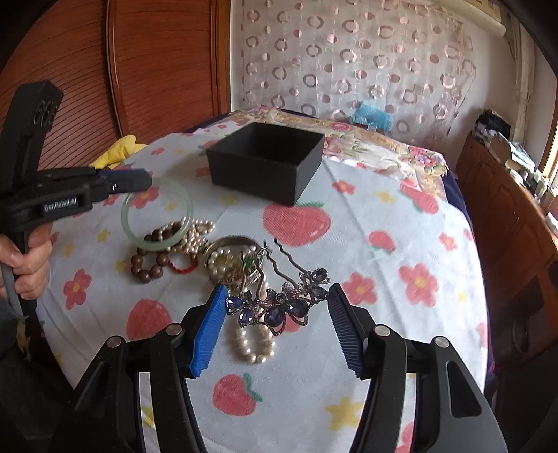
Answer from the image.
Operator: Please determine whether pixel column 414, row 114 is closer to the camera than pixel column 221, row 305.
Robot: no
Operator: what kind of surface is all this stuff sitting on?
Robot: a table with a white floral cloth
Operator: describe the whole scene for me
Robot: A table with a flower-patterned cover holds a dark open box and a pile of beaded jewelry, with a shiny dark beaded piece held between two black gripper fingers with blue pads. On the left, a hand holds another black gripper with a pale green ring near its tip. Behind the table are a patterned curtain, brown wooden panels and dark wooden furniture.
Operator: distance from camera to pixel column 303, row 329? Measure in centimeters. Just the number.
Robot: 16.4
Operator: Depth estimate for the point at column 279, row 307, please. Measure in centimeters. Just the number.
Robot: 11.4
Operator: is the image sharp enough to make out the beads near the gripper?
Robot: Yes, the beads there are in focus and well lit.
